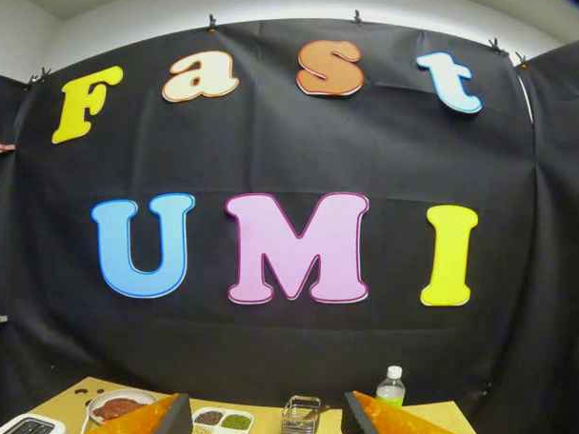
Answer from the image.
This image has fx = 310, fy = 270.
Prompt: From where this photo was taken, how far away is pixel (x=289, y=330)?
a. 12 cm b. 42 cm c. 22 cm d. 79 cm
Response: d

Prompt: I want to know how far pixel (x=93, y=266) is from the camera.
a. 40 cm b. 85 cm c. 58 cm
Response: b

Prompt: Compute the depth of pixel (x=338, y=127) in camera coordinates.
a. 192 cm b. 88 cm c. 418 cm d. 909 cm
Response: b

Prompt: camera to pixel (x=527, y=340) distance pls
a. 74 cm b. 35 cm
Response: a

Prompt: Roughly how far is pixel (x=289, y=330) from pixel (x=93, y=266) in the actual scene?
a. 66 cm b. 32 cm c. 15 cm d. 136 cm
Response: a

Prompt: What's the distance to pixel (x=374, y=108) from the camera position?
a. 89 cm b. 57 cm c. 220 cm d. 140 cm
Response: a

